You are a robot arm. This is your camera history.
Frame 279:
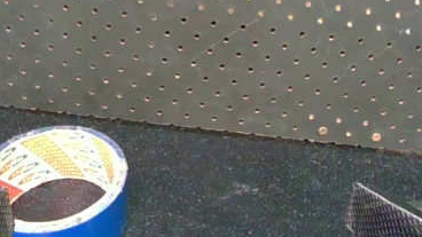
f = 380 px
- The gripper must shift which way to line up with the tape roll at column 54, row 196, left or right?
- Left
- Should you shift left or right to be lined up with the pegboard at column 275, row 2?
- Right
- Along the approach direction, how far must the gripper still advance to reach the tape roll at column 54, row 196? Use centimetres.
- 12.8 centimeters
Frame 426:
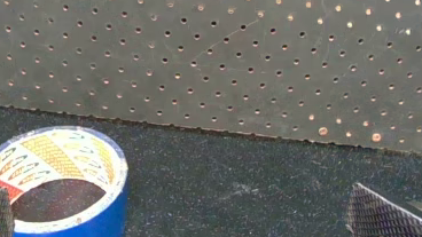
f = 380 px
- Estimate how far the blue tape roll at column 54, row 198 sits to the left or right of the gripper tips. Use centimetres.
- Left 9.6 centimeters
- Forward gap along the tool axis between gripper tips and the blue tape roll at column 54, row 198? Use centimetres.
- 12.6 centimeters
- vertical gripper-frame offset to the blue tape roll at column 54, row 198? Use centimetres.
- Down 13.7 centimeters
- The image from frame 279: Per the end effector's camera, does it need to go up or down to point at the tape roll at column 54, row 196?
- Down
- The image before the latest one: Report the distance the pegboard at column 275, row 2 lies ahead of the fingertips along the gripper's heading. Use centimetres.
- 23.7 centimeters
